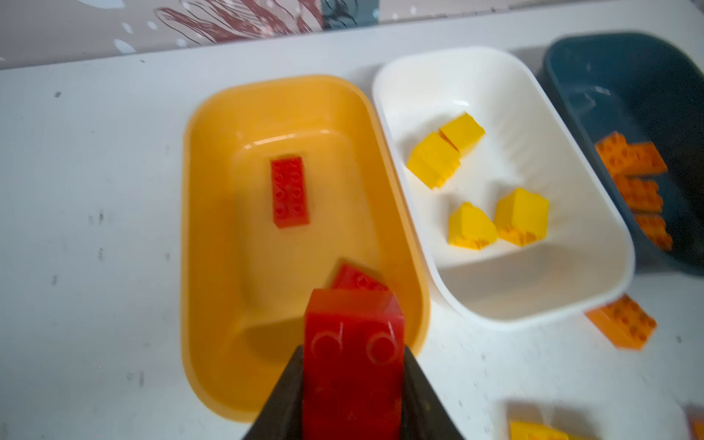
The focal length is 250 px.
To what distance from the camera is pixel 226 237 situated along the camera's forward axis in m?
0.229

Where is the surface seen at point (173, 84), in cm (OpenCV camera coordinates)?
(-22.0, -15.2, 30.7)

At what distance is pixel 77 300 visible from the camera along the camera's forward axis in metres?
0.219

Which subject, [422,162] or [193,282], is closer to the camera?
[193,282]

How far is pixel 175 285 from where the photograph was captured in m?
0.227

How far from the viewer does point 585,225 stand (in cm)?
21.4

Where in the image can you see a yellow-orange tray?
[212,247]

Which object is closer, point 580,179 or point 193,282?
point 193,282

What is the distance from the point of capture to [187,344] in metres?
0.152

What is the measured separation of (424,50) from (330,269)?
310mm

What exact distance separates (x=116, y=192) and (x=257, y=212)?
15.1 cm

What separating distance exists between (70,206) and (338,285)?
0.925 ft

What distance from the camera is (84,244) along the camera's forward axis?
236 millimetres

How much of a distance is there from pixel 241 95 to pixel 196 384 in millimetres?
215

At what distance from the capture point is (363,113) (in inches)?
9.01

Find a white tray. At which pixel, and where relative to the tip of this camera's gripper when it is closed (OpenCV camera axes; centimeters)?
(507, 114), offset (17.3, -15.4, 17.6)

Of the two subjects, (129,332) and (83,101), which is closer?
(129,332)

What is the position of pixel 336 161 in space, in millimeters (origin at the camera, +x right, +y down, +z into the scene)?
(-15, -55, 272)

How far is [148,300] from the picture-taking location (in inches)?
8.71
